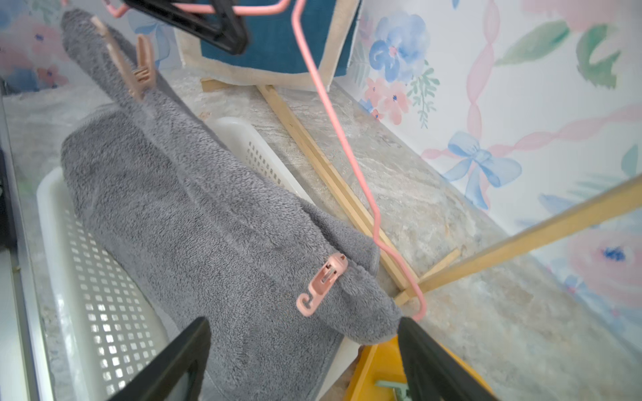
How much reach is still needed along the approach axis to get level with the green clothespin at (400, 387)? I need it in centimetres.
9.9 centimetres.

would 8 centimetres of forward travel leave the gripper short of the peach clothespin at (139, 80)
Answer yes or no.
Yes.

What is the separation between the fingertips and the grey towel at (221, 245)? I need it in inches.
6.6 inches, roughly.

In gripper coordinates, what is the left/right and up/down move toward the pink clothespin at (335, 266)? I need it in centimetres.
It's 2.0 centimetres right and 2.7 centimetres down.

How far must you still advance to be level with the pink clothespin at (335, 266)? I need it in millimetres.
Approx. 66 millimetres.

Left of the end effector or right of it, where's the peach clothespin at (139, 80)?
I'd say left.

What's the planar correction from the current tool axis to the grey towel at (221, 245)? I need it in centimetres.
Go 9.1 centimetres left and 5.7 centimetres down.

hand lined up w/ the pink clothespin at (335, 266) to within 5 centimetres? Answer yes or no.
Yes.

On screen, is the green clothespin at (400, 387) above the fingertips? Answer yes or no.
No.

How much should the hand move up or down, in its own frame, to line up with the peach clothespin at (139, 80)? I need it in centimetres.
Move 8.8 centimetres up.

